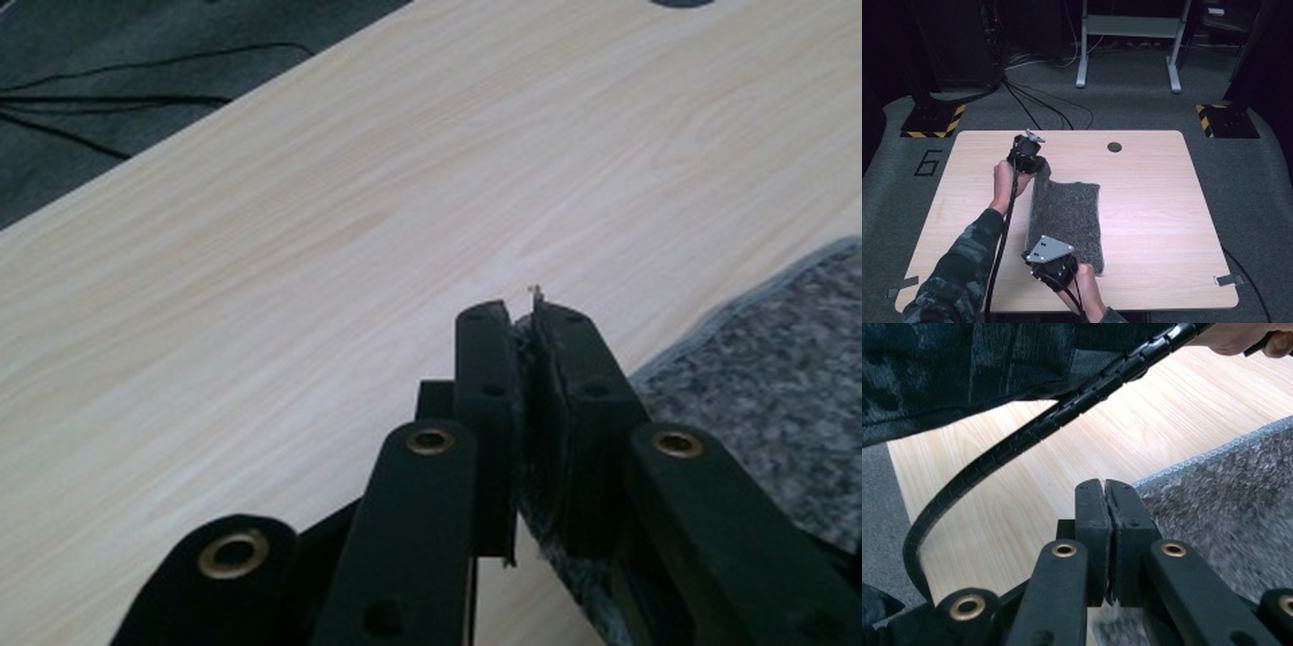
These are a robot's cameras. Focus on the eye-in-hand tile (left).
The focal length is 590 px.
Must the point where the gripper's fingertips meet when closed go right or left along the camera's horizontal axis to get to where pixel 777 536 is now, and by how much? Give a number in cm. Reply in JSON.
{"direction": "right", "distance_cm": 1.6}

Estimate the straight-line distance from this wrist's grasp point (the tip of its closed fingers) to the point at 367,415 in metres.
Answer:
0.126

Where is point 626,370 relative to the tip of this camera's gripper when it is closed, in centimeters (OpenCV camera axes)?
(5.7, 1.0, 10.5)

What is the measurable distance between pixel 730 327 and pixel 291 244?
0.189 metres

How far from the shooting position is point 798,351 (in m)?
0.207

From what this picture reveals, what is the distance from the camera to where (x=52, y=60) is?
141.7 cm

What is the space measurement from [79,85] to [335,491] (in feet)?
4.909

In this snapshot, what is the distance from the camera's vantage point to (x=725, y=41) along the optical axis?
277 mm

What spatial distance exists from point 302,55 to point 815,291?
4.195 feet

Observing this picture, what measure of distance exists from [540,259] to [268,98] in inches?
6.88

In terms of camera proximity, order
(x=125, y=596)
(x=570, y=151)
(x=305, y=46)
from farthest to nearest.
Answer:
1. (x=305, y=46)
2. (x=570, y=151)
3. (x=125, y=596)

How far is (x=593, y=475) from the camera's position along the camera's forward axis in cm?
7.7

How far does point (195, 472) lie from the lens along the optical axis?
9.12 inches

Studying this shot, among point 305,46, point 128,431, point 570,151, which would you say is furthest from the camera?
point 305,46

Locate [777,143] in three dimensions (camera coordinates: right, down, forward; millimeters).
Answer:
(153, -79, 248)

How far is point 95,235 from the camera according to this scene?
293 mm

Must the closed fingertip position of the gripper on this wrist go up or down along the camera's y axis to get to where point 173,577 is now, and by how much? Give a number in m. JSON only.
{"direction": "down", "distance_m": 0.017}

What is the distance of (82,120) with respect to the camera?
4.302 feet

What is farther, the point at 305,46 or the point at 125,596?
the point at 305,46

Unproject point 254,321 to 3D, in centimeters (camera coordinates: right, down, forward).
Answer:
(-7.5, -0.1, 25.5)

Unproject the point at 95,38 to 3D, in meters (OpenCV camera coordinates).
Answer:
(-0.790, -0.673, 1.428)

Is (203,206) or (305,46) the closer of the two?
(203,206)

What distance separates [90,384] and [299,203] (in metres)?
0.119

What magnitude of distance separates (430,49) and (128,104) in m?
1.242

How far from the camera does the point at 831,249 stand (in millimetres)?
221

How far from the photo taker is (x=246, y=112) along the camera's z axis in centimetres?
31.1

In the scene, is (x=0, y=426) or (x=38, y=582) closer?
(x=38, y=582)
